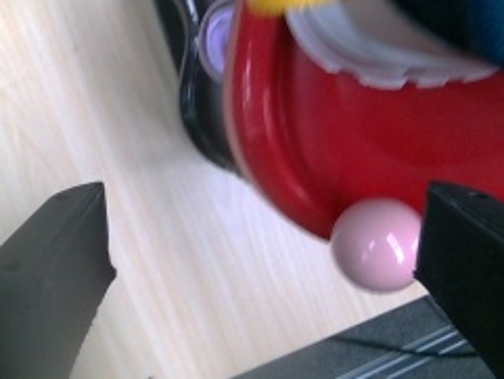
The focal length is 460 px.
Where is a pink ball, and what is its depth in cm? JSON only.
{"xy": [375, 243], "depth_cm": 14.3}
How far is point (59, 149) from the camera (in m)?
0.455
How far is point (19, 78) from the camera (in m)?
0.438
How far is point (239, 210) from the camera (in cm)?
49.4
